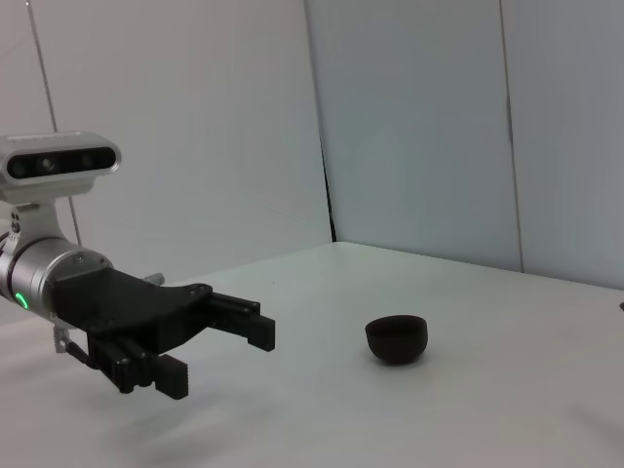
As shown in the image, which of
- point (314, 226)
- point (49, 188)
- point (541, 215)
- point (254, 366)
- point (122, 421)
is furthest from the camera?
point (314, 226)

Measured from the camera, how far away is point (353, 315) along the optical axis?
627 millimetres

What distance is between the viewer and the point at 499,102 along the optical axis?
26.14 inches

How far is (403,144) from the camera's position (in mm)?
816

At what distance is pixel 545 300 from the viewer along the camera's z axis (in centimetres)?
59.9

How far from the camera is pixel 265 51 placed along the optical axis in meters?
0.903

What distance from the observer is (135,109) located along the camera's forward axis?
31.96 inches

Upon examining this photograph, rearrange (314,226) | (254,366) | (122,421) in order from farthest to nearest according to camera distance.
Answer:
1. (314,226)
2. (254,366)
3. (122,421)

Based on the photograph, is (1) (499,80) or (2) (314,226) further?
(2) (314,226)

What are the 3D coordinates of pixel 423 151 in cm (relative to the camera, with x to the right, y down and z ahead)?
(14.0, -11.2, 78.7)

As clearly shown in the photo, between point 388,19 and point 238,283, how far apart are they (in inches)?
16.11

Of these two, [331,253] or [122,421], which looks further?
[331,253]

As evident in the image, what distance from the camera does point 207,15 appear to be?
0.847 meters

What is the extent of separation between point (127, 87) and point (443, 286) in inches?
19.41

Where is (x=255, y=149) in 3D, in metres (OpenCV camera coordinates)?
(-0.097, -0.133, 0.918)

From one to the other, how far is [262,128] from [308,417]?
1.918 ft

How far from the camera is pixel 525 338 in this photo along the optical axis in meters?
0.512

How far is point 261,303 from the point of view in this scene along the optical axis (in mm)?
715

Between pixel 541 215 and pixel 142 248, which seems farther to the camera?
pixel 142 248

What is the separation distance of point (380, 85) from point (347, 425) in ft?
1.780

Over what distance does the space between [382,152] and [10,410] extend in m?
0.569

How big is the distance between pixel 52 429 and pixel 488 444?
1.052ft

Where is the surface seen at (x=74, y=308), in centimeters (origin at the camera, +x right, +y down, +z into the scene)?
(-15.6, 4.7, 38.2)
